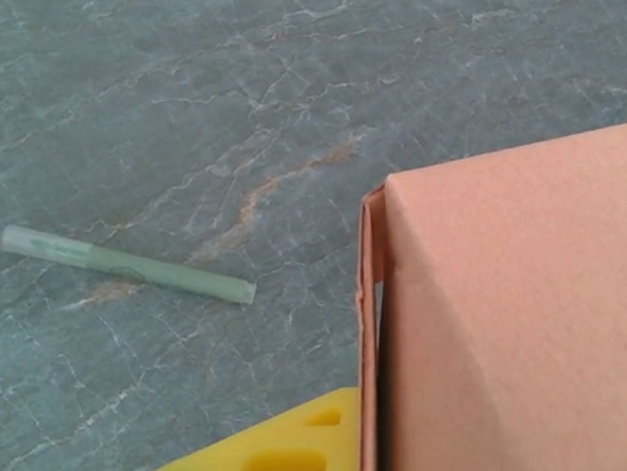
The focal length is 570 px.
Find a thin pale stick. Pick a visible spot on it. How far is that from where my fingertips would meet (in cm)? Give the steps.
Where the fingertips would meet: pixel (388, 418), depth: about 9.4 cm
Thin pale stick: pixel (129, 265), depth: about 27.4 cm
Ahead = object depth - fingertip depth = 27.4 - 9.4 = 18.0 cm
Right of the fingertips: about -12.2 cm
Down from the fingertips: about -0.6 cm
Distance = sqrt(ahead^2 + right^2 + down^2) = sqrt(18.0^2 + (-12.2)^2 + (-0.6)^2) = 21.8 cm
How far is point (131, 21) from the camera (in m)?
0.34
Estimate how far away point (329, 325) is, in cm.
29.6
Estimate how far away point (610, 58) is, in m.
0.43
